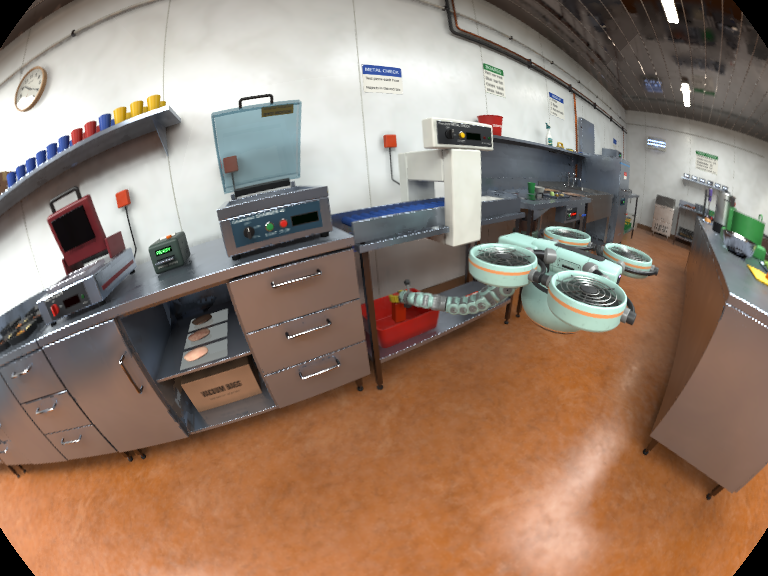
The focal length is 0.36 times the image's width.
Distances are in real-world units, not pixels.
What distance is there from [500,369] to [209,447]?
1.71 metres

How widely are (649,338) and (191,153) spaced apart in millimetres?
3374

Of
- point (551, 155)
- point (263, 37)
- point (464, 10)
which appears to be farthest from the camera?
point (551, 155)

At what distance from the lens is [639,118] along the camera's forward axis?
3436mm

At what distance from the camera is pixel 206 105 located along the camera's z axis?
1032 millimetres

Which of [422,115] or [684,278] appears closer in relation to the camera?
[422,115]

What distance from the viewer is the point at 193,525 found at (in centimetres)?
64.5

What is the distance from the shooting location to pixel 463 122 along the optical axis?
1.05 metres

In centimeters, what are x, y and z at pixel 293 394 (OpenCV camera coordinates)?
(-42.1, 49.5, 115.6)

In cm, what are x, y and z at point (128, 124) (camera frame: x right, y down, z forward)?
(-115.2, -73.7, 67.6)

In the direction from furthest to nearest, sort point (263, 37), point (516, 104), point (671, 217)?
point (671, 217)
point (516, 104)
point (263, 37)

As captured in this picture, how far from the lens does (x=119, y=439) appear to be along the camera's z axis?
0.73 m

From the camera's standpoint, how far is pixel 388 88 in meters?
1.49

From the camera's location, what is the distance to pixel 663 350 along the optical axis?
1.25 m

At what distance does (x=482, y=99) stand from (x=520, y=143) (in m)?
0.53

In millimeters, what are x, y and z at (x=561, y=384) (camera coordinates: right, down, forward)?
(1028, 559, 1280)

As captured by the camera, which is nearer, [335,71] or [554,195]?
[335,71]

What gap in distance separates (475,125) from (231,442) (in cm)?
198.7

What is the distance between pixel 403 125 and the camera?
164.6 centimetres

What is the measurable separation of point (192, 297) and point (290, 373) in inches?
32.55

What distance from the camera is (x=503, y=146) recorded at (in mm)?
2147

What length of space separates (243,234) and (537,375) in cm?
165.8

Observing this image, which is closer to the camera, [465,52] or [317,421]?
[317,421]
